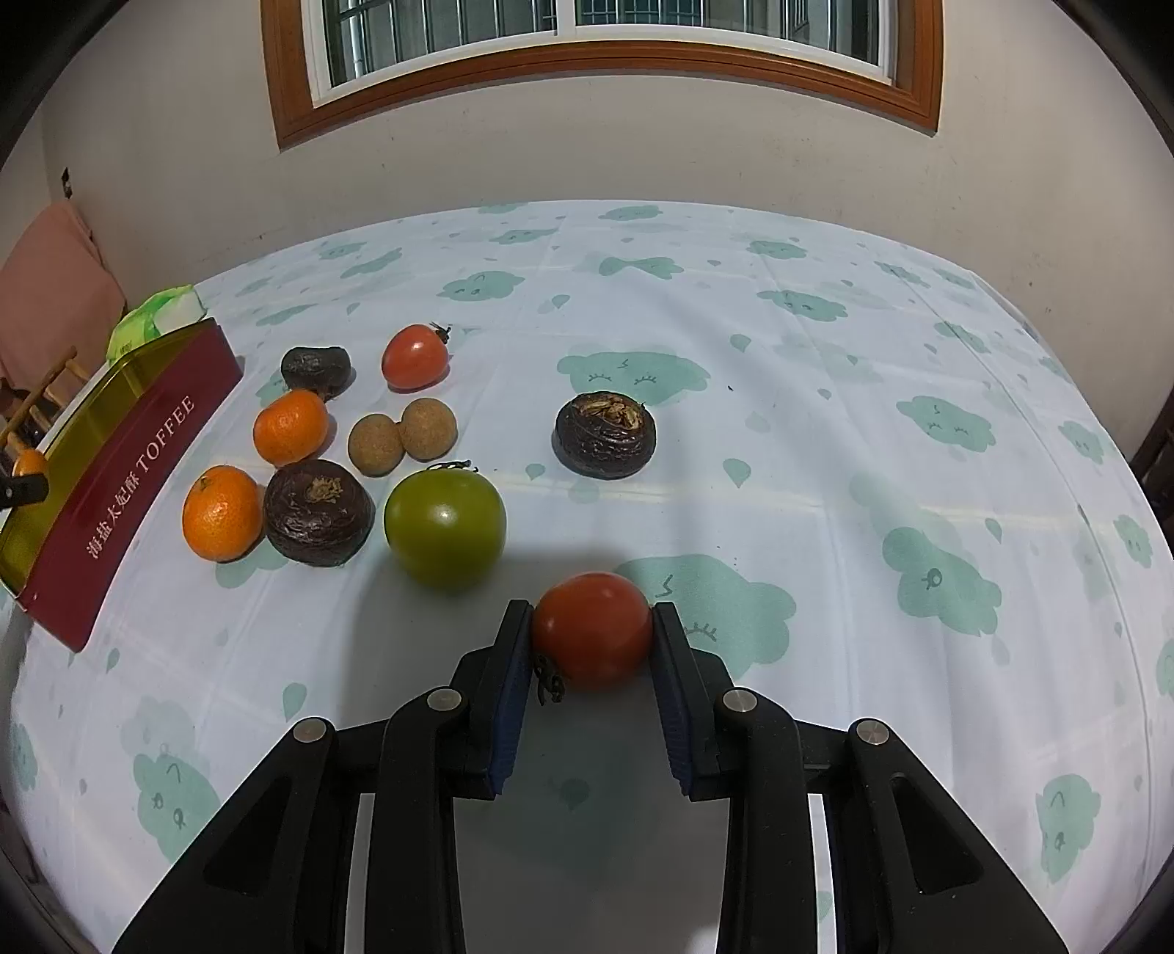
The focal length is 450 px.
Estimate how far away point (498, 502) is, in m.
0.132
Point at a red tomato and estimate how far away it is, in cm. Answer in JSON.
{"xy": [593, 624], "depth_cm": 10.5}
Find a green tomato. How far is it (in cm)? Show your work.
Location: (442, 518)
Opposite edges: (445, 469), (445, 588)
Apparent span = 588 - 469 = 119 px
Real span ≈ 3.5 cm
Distance = focal length × real span / apparent span = 450 × 3.5 / 119 = 13.2 cm
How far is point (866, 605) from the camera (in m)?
0.128
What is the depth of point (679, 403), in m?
0.195
